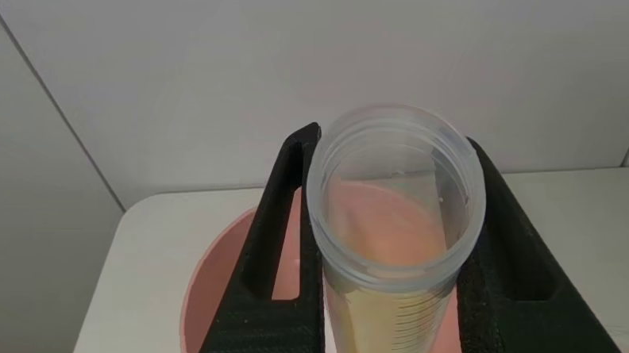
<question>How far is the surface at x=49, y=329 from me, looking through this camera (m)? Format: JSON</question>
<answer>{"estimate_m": 0.627}</answer>
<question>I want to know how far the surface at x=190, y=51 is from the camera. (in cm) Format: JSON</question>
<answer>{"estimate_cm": 31.4}</answer>
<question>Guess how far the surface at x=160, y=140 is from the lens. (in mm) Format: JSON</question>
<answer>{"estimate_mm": 375}</answer>
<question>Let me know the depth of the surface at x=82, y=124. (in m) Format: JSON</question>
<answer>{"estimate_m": 0.363}</answer>
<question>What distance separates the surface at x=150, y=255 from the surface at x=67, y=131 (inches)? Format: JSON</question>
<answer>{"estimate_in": 4.2}</answer>
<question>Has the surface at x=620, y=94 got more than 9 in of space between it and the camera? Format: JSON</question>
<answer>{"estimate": true}</answer>
